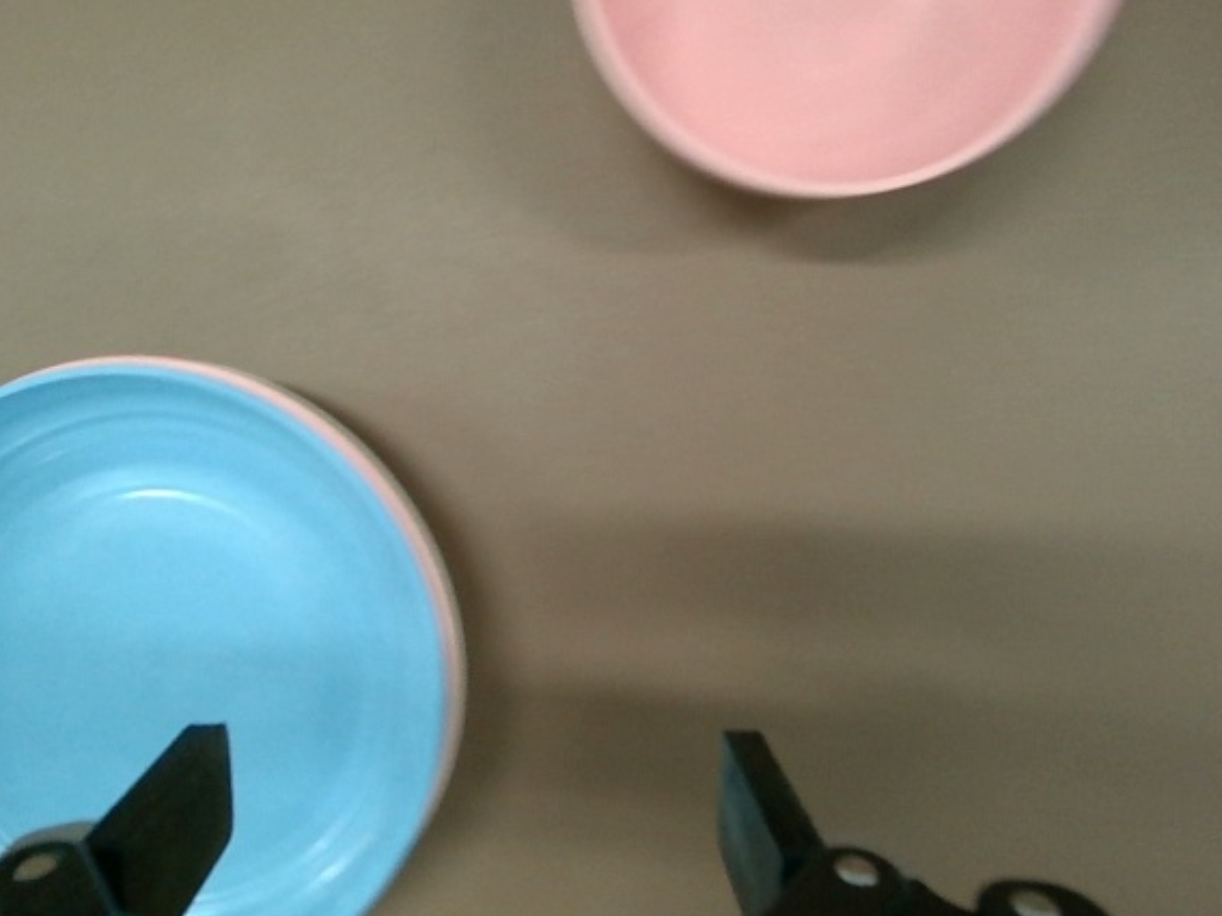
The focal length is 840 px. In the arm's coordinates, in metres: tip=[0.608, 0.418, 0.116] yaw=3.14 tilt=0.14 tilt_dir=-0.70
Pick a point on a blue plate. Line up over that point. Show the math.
Blue plate: at (128, 550)
Spot straight below the gripper: (539, 614)
Offset right in the picture ≈ -0.139 m
Offset up in the picture ≈ 0.024 m
Picture right, in the arm's axes = (cos(yaw), sin(yaw)) = (cos(3.14), sin(3.14)) = (-1.000, 0.002)
Picture up, in the arm's axes = (-sin(yaw), cos(yaw)) = (-0.002, -1.000)
Move = offset right · picture right + offset up · picture up = -0.139 · (-1.000, 0.002) + 0.024 · (-0.002, -1.000) = (0.139, -0.024) m
Goal = tip + move = (0.608, 0.418) + (0.139, -0.024) = (0.747, 0.394) m
Distance to move = √(0.139² + (-0.024)²) = 0.141 m
Lined up before moving (within 0.02 m)? 0.141 ≥ 0.02, so no
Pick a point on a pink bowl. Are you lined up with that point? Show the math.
Pink bowl: at (807, 61)
Spot straight below the gripper: (539, 614)
Offset right in the picture ≈ 0.086 m
Offset up in the picture ≈ 0.172 m
Picture right, in the arm's axes = (cos(yaw), sin(yaw)) = (cos(3.14), sin(3.14)) = (-1.000, 0.002)
Picture up, in the arm's axes = (-sin(yaw), cos(yaw)) = (-0.002, -1.000)
Move = offset right · picture right + offset up · picture up = 0.086 · (-1.000, 0.002) + 0.172 · (-0.002, -1.000) = (-0.086, -0.172) m
Goal = tip + move = (0.608, 0.418) + (-0.086, -0.172) = (0.522, 0.246) m
Distance to move = √((-0.086)² + (-0.172)²) = 0.192 m
Lined up (within 0.02 m)? 0.192 ≥ 0.02, so no
